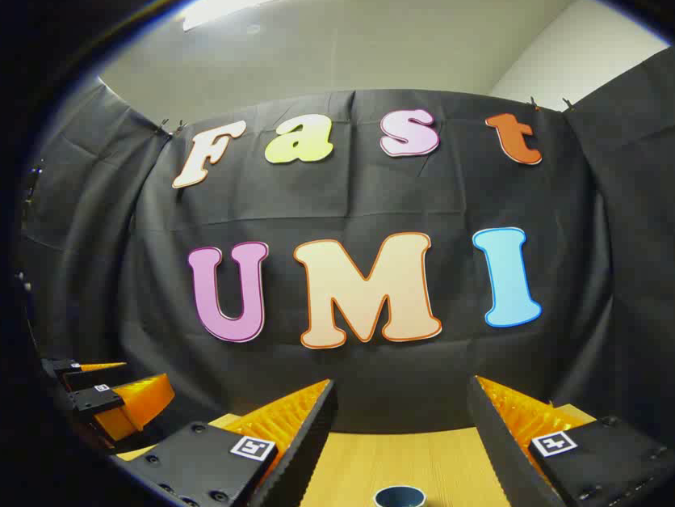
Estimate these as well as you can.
farther item, the point at (286, 164) vs the point at (426, 226): the point at (286, 164)
farther item, the point at (204, 175) vs the point at (381, 256): the point at (204, 175)
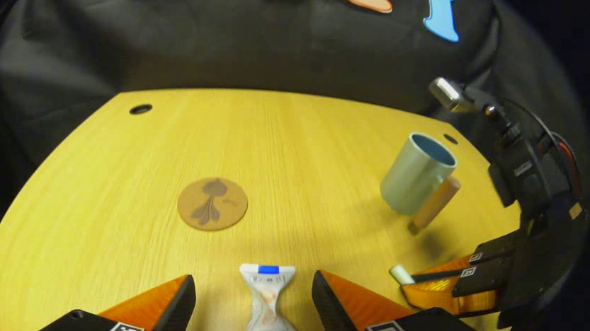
farther item, the toothpaste at (270, 329) vs the point at (144, 94): the point at (144, 94)
farther item, the point at (169, 120) vs the point at (410, 298): the point at (169, 120)
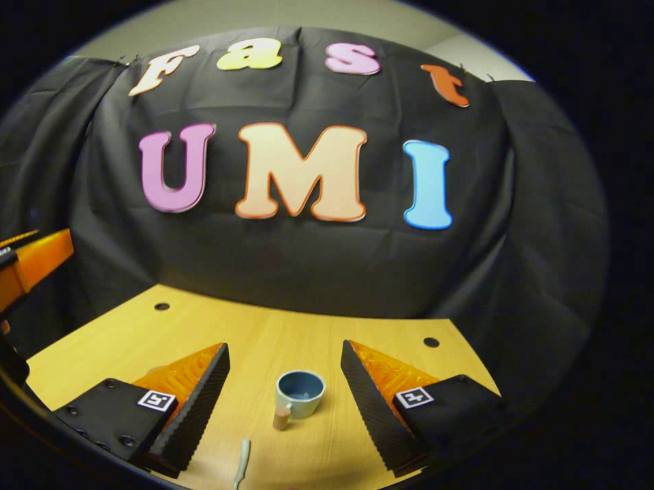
farther item, the point at (427, 150) vs the point at (422, 316): the point at (422, 316)
farther item, the point at (234, 307) vs the desktop at (258, 333): the point at (234, 307)
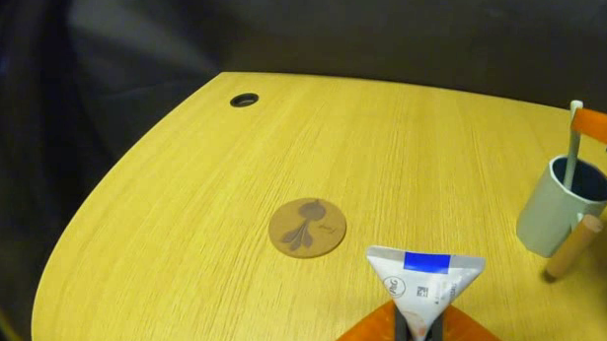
farther item, the toothpaste at (425, 287) vs the point at (339, 246): the point at (339, 246)
farther item, the coaster at (308, 228) vs the point at (504, 62): the point at (504, 62)
